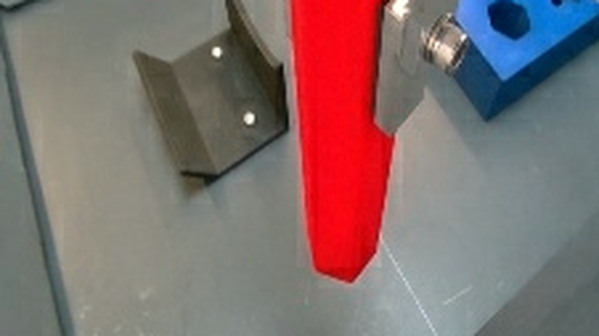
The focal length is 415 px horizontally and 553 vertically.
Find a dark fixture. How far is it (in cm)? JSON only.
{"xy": [213, 107], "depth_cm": 40.9}
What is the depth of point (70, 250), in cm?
35.4
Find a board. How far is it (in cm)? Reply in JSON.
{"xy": [510, 64], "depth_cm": 37.7}
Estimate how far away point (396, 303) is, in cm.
33.9
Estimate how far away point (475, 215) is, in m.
0.371
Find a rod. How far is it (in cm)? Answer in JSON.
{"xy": [340, 122], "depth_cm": 14.1}
